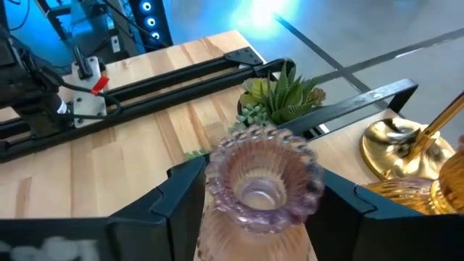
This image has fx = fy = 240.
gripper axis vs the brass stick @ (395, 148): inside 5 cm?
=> No
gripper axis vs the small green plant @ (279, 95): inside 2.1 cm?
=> No
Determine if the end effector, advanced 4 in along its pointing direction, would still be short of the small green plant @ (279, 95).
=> Yes
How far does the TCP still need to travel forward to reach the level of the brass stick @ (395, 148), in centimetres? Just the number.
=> 5.7
